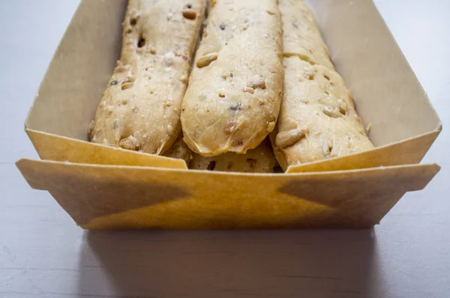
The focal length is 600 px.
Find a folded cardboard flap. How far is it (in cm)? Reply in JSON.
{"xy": [224, 195], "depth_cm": 20.6}
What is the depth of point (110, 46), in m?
0.284
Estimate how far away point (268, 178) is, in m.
0.197
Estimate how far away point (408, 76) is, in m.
0.237
